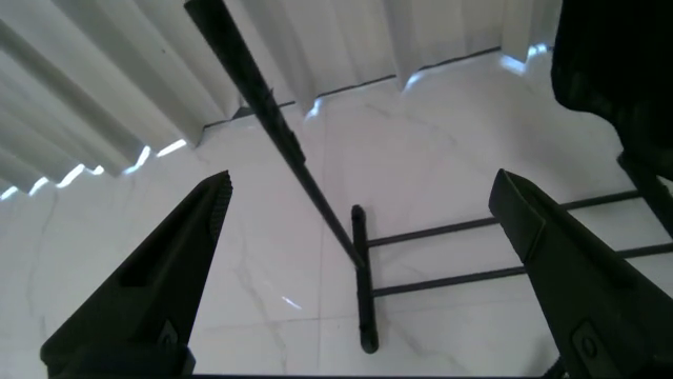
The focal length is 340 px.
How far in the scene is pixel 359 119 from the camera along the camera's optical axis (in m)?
1.261

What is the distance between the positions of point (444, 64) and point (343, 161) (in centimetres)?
53.1

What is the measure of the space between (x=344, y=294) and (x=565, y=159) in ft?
2.297

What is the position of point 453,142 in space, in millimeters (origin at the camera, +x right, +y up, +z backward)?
(375, 154, -1079)

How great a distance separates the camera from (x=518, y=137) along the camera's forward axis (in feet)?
3.330

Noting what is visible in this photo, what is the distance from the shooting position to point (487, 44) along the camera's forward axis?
1.207 metres

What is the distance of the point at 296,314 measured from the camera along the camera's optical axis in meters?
0.910

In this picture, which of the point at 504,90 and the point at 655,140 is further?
the point at 504,90

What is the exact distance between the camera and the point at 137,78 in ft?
3.907

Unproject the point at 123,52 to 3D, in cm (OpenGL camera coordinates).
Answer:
(-70.5, 46.7, -113.9)

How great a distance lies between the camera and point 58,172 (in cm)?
156.9

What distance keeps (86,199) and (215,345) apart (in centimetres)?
100.8

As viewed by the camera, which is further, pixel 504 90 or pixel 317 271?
pixel 504 90

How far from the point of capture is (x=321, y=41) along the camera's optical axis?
1164mm

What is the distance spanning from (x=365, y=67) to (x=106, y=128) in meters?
1.061

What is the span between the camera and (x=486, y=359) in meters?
0.726

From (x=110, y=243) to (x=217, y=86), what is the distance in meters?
0.719

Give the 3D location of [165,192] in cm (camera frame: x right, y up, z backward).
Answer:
(-66.6, -0.2, -135.2)

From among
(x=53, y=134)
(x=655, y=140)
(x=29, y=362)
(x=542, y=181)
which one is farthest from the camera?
(x=53, y=134)

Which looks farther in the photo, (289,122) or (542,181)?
(289,122)

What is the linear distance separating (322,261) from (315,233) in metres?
0.099

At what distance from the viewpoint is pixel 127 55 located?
1154mm

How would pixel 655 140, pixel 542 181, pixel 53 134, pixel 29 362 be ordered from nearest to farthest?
pixel 655 140 → pixel 542 181 → pixel 29 362 → pixel 53 134
